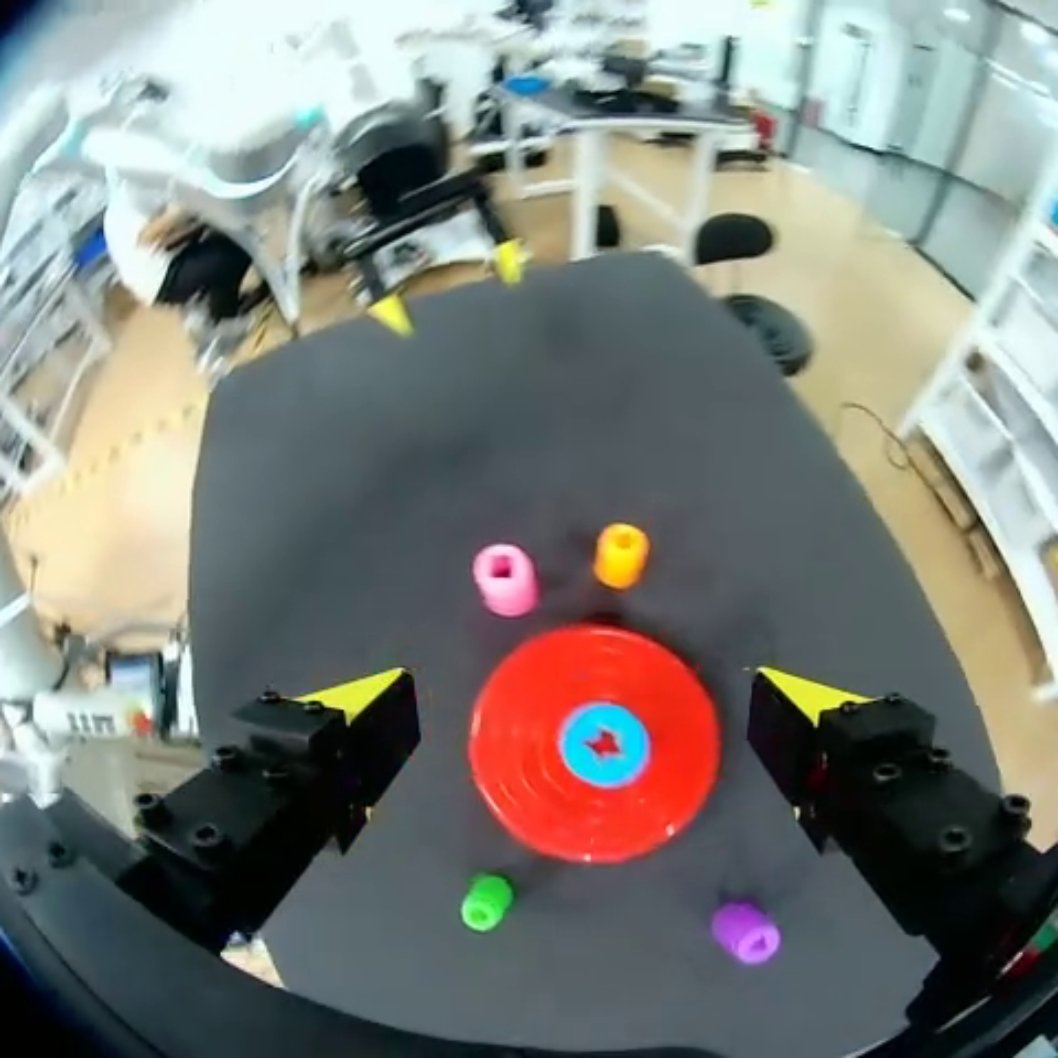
If both were the same real size, which would look bigger in the photo: the orange cylinder @ [622, 549] or the green cylinder @ [486, 904]?

The green cylinder

Lowering the maximum range of a depth filter until one of the pink cylinder @ [505, 578] or the green cylinder @ [486, 904] is dropped, which goes first?

The pink cylinder

With scissors working down from the picture's top, which of the green cylinder @ [486, 904] or the pink cylinder @ [505, 578] do they reach first?

The pink cylinder

